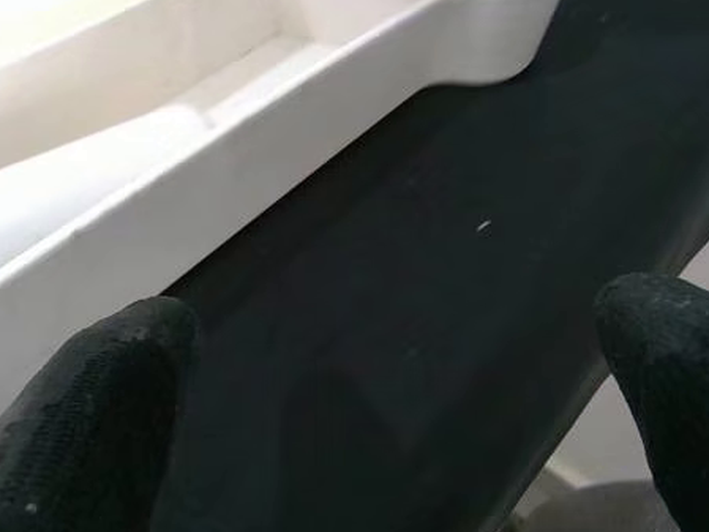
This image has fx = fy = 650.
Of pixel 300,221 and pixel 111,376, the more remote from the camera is pixel 300,221.
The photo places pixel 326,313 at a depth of nineteen centimetres.
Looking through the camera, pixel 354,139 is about twenty-two centimetres away.
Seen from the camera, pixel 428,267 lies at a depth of twenty centimetres.
